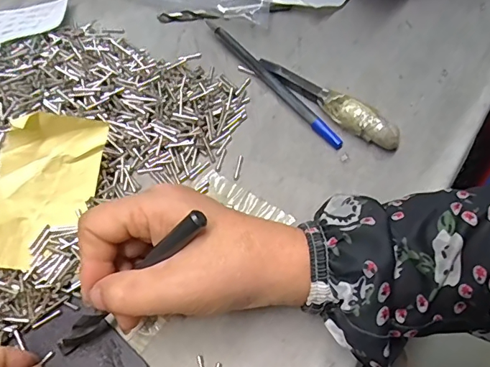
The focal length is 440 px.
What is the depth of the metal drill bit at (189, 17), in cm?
34.0
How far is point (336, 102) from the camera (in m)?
0.296
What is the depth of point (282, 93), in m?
0.312
